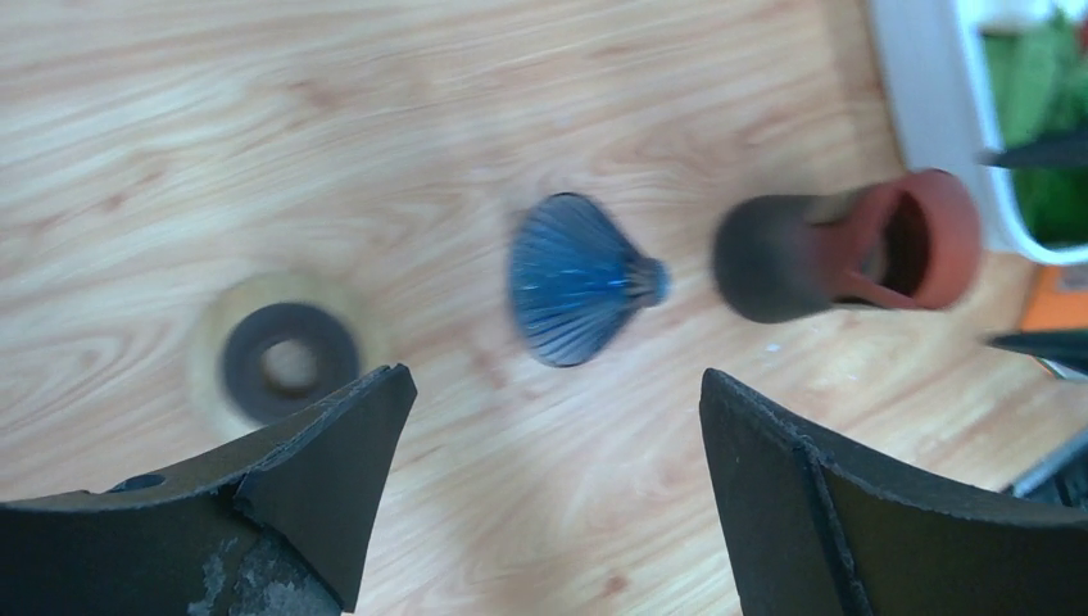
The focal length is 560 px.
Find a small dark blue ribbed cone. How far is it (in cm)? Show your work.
Location: (583, 276)
Endpoints: (526, 219), (617, 333)
Apparent size = sqrt((617 - 526)^2 + (333 - 219)^2) = 146 px
Actual size: about 8.6 cm
Depth = focal length * actual size / apparent size = 560 * 8.6 / 146 = 33.0 cm
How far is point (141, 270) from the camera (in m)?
0.280
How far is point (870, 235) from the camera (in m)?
0.279
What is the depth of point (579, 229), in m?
0.305
